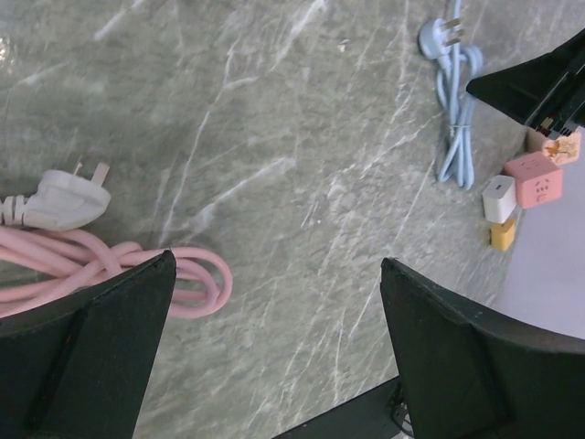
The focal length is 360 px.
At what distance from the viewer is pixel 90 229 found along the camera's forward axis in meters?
0.224

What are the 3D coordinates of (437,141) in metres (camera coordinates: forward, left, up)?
(0.445, -0.183, 0.101)

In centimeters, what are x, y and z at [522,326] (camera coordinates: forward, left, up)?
(8.0, -5.2, -2.4)

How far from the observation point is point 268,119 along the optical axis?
0.284m

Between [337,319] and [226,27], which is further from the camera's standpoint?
[337,319]

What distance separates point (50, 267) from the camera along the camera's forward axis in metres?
0.190

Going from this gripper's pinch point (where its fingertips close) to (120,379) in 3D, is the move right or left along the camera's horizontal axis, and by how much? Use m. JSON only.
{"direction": "left", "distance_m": 0.044}

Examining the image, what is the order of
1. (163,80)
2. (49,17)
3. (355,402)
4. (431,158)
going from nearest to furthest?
(49,17), (163,80), (431,158), (355,402)

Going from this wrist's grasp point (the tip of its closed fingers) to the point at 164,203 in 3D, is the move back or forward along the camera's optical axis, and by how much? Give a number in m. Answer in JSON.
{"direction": "forward", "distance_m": 0.101}

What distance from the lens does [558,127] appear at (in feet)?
1.067

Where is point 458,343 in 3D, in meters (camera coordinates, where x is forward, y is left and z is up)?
(0.081, -0.038, -0.028)

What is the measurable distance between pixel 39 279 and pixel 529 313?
86.7cm

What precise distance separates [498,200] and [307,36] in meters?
0.422

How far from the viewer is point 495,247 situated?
0.640 metres

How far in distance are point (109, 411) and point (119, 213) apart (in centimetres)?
16.0

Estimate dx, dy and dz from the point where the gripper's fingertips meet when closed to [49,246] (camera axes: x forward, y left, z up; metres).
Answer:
(0.037, 0.121, 0.005)

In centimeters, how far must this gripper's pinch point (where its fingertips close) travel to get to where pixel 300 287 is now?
21.8

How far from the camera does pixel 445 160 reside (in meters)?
0.434

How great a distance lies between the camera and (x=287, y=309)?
14.10 inches

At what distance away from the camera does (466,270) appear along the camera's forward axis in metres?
0.612

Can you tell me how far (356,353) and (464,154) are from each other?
0.284 metres

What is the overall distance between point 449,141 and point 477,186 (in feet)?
0.428

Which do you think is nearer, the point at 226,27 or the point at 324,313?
the point at 226,27

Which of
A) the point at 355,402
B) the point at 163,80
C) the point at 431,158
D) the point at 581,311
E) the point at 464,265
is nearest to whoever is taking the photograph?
the point at 163,80

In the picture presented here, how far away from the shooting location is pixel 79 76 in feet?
0.653

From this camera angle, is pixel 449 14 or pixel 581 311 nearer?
pixel 449 14

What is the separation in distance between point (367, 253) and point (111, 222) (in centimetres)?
28.0
